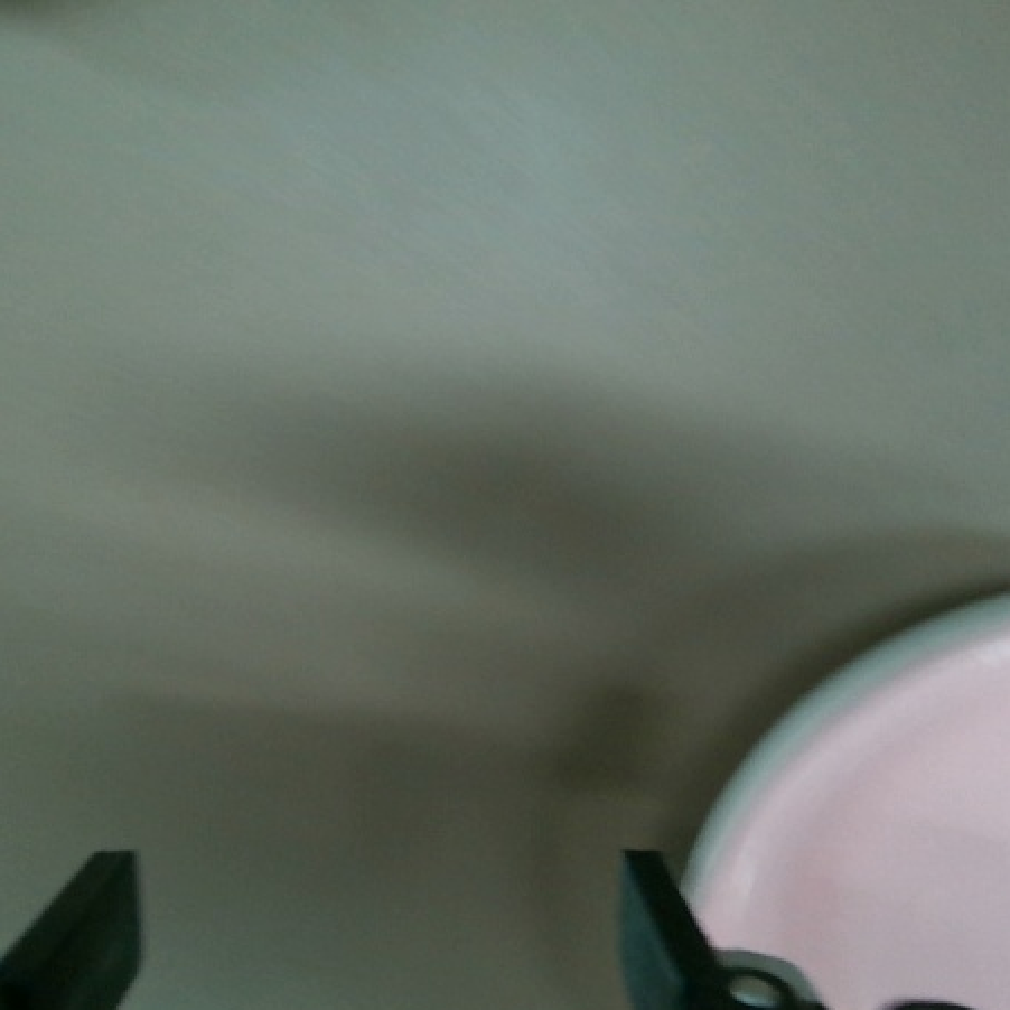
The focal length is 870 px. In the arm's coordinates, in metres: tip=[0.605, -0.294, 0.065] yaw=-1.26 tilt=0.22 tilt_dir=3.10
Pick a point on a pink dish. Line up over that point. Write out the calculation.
Pink dish: at (928, 838)
Where the gripper would land: (415, 705)
Error right in the picture ≈ 0.131 m
Error up in the picture ≈ -0.031 m
Picture right, in the arm's axes = (cos(yaw), sin(yaw)) = (cos(-1.26), sin(-1.26)) = (0.306, -0.952)
Picture up, in the arm's axes = (-sin(yaw), cos(yaw)) = (0.952, 0.306)
Move = error right × picture right + error up × picture up = 0.131 × (0.306, -0.952) + (-0.031) × (0.952, 0.306) = (0.011, -0.134) m
Goal = tip + move = (0.605, -0.294) + (0.011, -0.134) = (0.616, -0.428) m
Length of the move = √(0.011² + (-0.134)²) = 0.134 m
Already lined up (within 0.02 m)? 0.134 ≥ 0.02, so no
